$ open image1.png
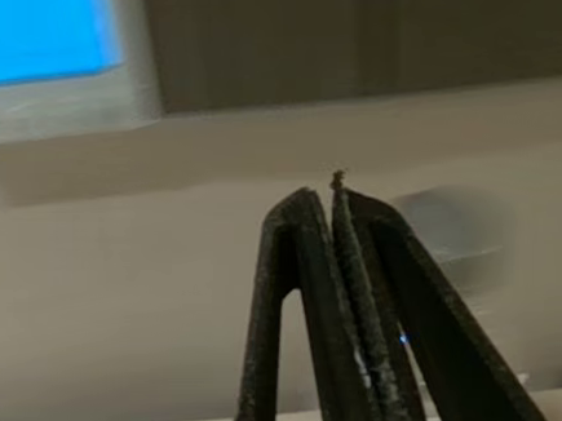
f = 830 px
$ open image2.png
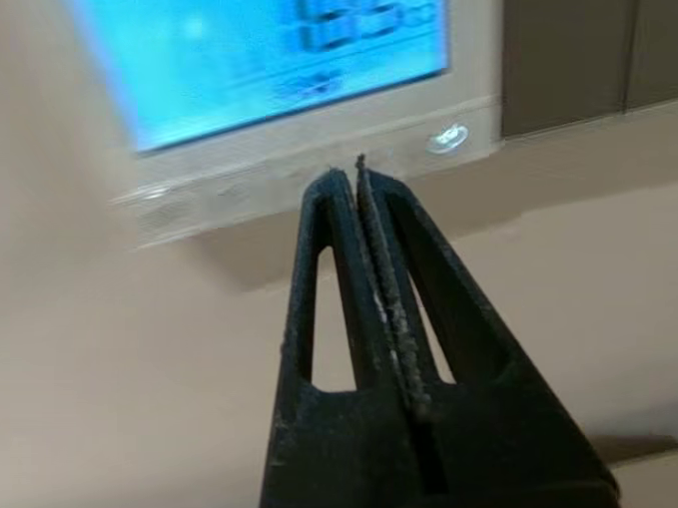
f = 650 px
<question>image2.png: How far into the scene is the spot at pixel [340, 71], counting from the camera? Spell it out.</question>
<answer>fourteen centimetres</answer>
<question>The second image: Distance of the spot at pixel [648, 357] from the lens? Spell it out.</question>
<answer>twenty-seven centimetres</answer>
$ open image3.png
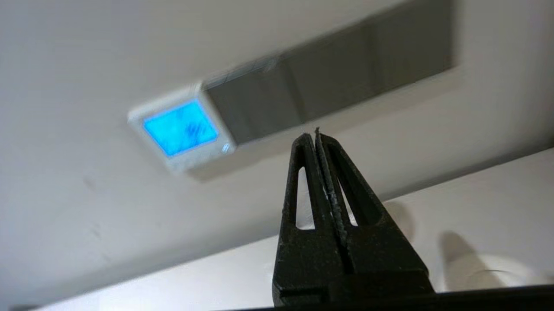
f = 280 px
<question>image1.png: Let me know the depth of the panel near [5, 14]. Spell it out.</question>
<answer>thirty-one centimetres</answer>
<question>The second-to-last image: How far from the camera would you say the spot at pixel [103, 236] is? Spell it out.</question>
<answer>nineteen centimetres</answer>
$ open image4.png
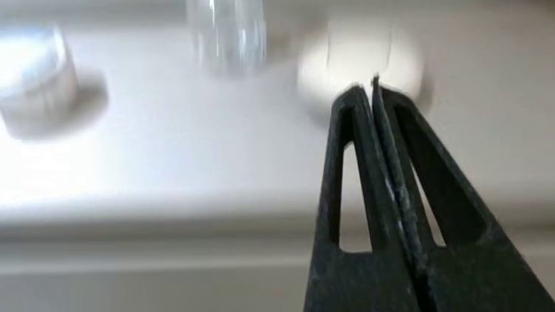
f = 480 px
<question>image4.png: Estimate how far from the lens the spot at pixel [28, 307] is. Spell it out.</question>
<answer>forty-one centimetres</answer>
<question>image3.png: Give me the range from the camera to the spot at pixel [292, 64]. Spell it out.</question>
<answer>thirty centimetres</answer>
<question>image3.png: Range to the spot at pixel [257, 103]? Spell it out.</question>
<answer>thirty-two centimetres</answer>
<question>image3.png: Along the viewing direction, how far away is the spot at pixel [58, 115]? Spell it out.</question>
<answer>thirty-two centimetres</answer>
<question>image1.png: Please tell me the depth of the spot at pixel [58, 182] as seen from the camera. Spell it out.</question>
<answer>thirty-seven centimetres</answer>
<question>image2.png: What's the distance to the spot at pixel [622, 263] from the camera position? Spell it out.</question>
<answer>twenty-three centimetres</answer>
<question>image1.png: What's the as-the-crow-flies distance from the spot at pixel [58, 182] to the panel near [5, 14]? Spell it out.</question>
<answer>eight centimetres</answer>
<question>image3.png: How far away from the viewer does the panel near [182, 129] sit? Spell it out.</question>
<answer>thirty-four centimetres</answer>
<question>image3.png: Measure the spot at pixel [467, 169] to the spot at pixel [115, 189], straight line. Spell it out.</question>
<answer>fifty-three centimetres</answer>
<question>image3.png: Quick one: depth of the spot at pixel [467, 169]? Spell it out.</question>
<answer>forty-two centimetres</answer>
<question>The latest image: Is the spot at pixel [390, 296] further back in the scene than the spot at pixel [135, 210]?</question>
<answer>no</answer>
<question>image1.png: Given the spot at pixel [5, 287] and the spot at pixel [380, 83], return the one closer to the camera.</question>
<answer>the spot at pixel [380, 83]</answer>
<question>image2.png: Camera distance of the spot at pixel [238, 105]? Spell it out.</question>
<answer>fifteen centimetres</answer>
